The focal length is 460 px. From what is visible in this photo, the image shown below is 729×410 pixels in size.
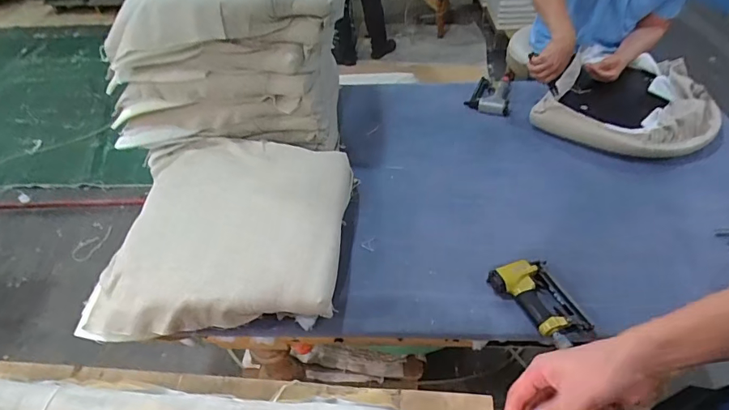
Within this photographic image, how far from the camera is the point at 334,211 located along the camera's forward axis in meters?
1.144

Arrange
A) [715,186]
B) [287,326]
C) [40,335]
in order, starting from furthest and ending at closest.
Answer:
[40,335]
[715,186]
[287,326]

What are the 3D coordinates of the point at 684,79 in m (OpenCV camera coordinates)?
(0.970, -0.380, 1.386)

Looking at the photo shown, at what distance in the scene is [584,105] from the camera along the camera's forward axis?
1.444m

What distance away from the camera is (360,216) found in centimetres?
120.4

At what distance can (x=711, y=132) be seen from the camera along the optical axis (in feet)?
4.190

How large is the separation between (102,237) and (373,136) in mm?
1674

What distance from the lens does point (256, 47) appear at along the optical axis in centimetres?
118.1

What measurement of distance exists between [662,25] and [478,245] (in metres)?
1.139

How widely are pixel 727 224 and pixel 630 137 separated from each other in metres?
0.339

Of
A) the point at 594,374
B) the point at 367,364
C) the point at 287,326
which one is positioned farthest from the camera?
the point at 367,364

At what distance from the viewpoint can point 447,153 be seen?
4.564 feet

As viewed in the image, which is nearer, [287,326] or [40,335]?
[287,326]

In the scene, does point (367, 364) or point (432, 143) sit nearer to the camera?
point (432, 143)

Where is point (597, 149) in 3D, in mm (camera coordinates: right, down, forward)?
(692, -165, 1356)

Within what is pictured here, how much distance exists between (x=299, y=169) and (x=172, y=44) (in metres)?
0.441

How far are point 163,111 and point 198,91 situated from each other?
0.377ft

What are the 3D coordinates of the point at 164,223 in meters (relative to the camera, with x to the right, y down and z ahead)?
(-0.457, 0.042, 1.041)

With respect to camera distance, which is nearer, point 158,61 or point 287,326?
point 287,326

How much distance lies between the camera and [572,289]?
1.017 meters

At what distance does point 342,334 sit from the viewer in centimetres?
100.8

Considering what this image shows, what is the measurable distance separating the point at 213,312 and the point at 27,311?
5.688 ft

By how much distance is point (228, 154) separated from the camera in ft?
3.963
